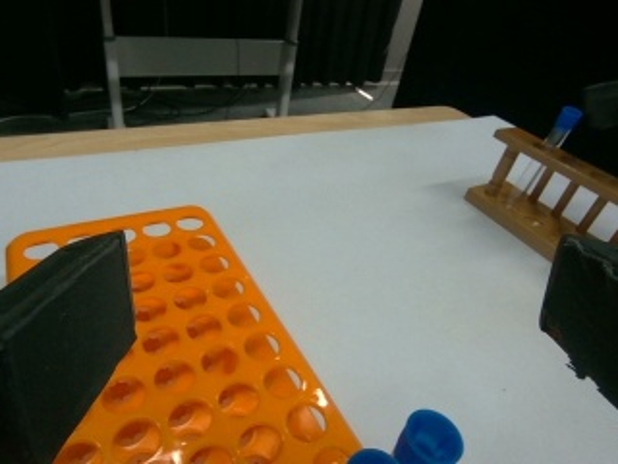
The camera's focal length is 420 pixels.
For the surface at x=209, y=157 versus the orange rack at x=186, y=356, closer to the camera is the orange rack at x=186, y=356.
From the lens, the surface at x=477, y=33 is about 51.3 inches away.
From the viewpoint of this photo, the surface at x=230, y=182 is 16.8 inches away.
